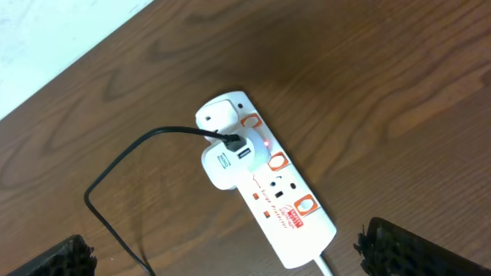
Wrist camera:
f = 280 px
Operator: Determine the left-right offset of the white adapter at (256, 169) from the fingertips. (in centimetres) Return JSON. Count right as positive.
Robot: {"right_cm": 3.9}
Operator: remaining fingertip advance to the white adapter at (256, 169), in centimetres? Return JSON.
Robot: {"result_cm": 17.8}
